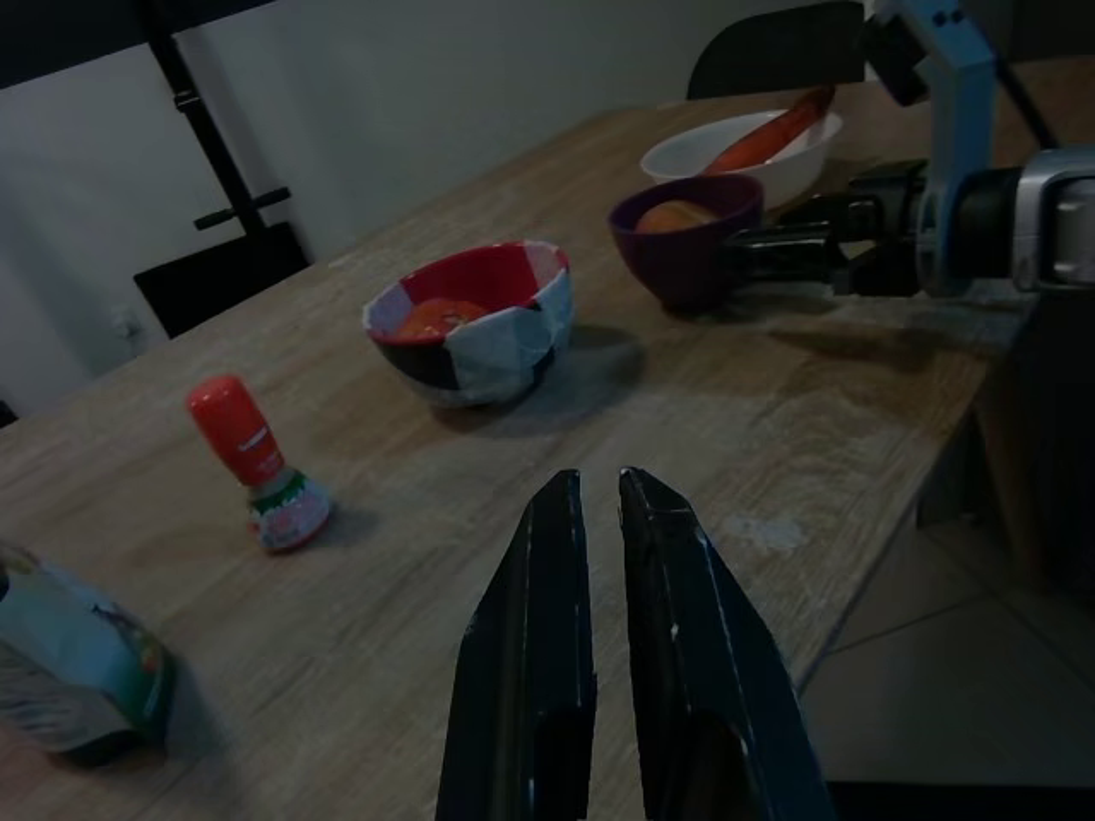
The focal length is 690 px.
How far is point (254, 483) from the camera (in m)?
0.339
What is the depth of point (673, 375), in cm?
40.1
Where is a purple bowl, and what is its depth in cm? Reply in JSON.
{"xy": [671, 264], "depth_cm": 42.3}
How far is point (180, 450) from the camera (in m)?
0.488
